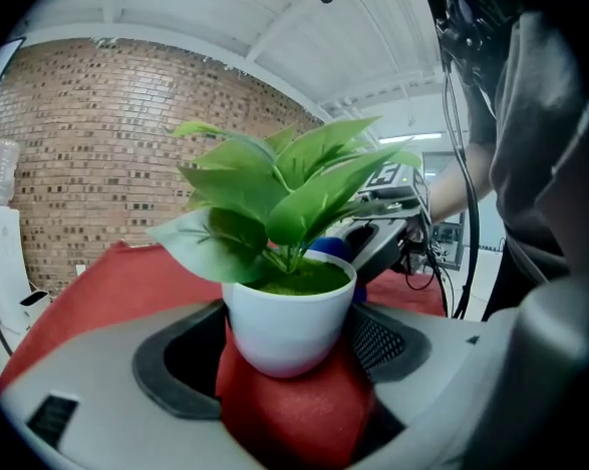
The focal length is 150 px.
Tell me how far into the scene the spot at (156, 192) sits, measured from the camera. Roughly is fine. Spell it out.

nine hundred ninety-two millimetres

For this photo, is the spot at (205, 113) or the spot at (336, 249) closer to the camera?

the spot at (336, 249)

What is the depth value of the spot at (162, 221)? Roughly is fine. Spell it out.

one thousand sixty-six millimetres

Okay, how far behind the spot at (207, 114) does the spot at (318, 99) sit? Roughly is fine. Spell it out.

one thousand one hundred sixty-five millimetres

the depth at the spot at (245, 88)? Roughly is fine. Spell it out.

one thousand three hundred thirty-three millimetres

Please give distance of the spot at (207, 114) from the spot at (162, 221). Roughly is fine. Spell it out.

one thousand one hundred thirty-nine millimetres

